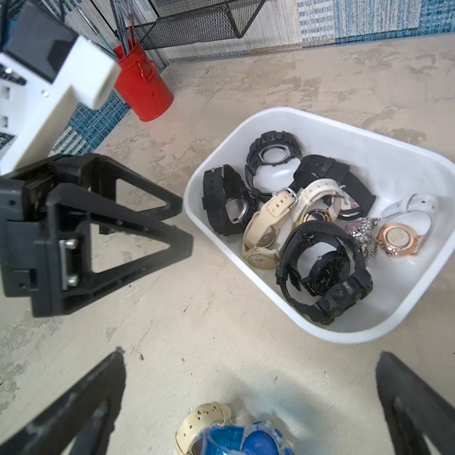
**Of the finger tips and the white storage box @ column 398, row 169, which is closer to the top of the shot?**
The white storage box @ column 398, row 169.

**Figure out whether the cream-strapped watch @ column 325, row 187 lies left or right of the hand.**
right

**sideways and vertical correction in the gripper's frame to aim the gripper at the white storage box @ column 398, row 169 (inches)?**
5.2 to the right, then 1.0 up

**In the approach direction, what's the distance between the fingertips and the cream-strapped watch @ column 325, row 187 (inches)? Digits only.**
6.4

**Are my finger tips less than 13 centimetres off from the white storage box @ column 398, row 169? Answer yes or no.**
No.

